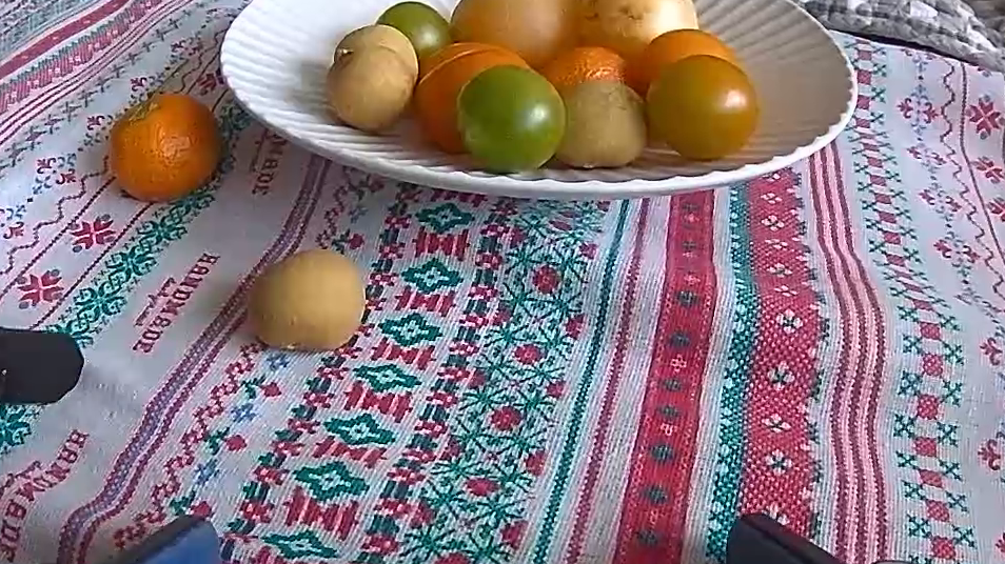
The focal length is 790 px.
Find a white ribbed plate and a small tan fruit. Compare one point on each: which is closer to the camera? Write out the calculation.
White ribbed plate: pixel (291, 69), depth: about 24.7 cm
Small tan fruit: pixel (308, 315), depth: about 18.5 cm
Depths: 18.5 < 24.7
Closer: small tan fruit
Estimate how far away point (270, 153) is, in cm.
25.1
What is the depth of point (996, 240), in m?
0.233
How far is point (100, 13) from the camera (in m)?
0.357
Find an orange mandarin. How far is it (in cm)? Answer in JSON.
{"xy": [162, 146], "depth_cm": 22.9}
